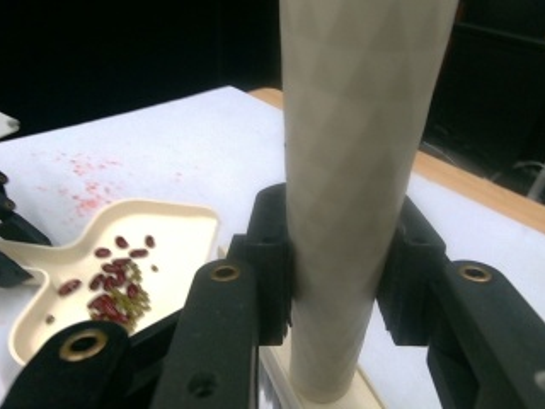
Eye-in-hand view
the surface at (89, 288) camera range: 0.299 m
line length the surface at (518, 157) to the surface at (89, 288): 1.741 m
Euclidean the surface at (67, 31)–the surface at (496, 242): 1.094 m
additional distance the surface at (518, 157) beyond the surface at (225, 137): 1.007 m
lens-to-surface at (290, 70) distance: 0.058 m
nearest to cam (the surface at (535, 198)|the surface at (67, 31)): The surface at (67, 31)
